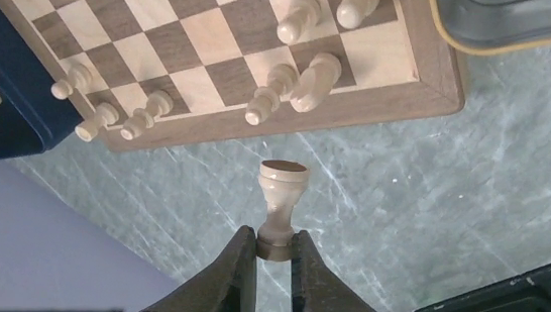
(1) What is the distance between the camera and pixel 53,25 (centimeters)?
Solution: It's 30.6 centimeters away.
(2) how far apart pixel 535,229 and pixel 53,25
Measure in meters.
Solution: That's roughly 0.349 meters.
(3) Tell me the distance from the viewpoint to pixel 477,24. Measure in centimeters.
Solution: About 18.1 centimeters from the camera.
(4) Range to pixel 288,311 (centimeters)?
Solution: Its depth is about 7.5 centimeters.
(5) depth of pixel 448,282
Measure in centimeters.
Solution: Somewhere near 34.1 centimeters.
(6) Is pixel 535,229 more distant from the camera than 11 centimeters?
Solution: yes
